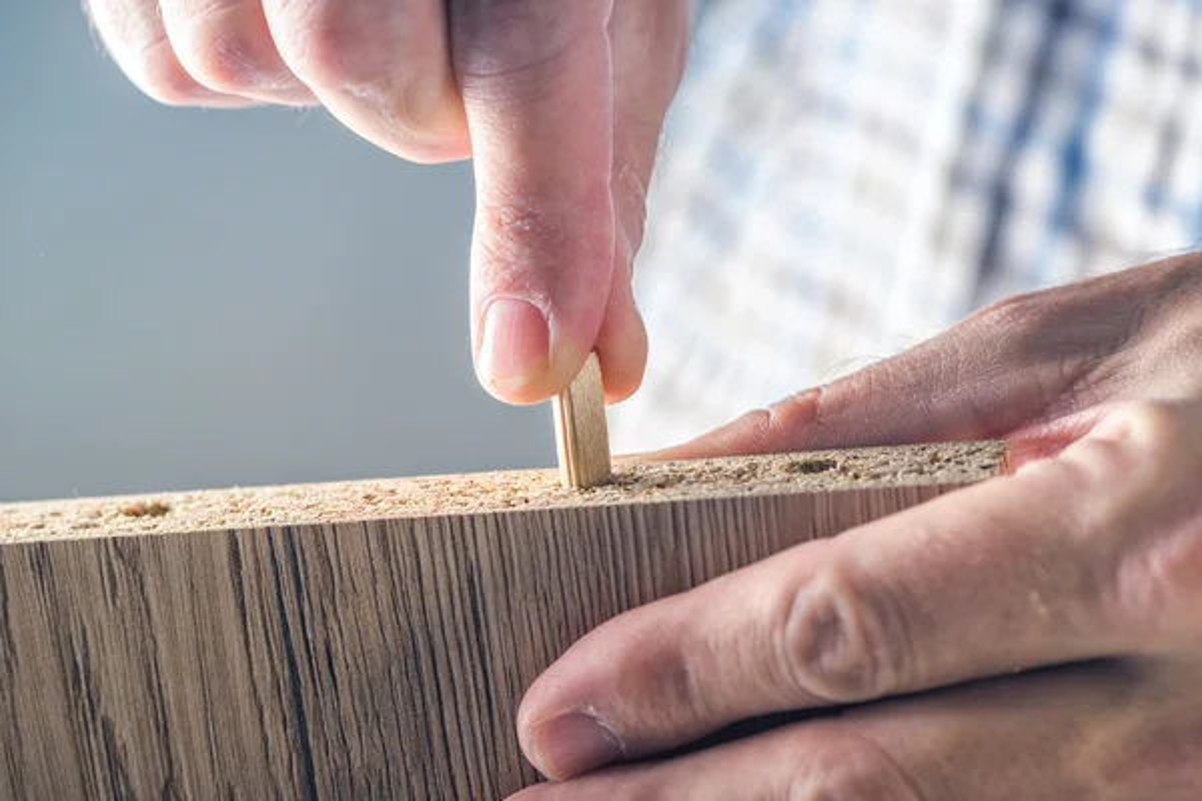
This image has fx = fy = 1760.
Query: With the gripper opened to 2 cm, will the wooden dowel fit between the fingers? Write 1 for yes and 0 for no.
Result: 1
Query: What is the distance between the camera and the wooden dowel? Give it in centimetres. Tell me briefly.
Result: About 26.2 cm.
